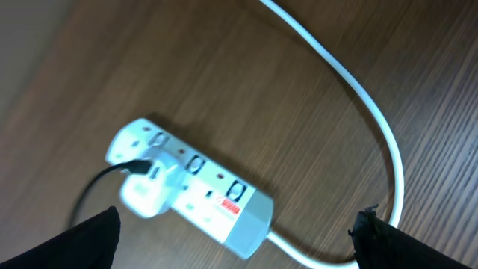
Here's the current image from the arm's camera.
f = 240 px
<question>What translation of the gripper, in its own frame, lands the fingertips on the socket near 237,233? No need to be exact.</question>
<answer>Right: 0 centimeters, down: 12 centimeters and forward: 11 centimeters</answer>
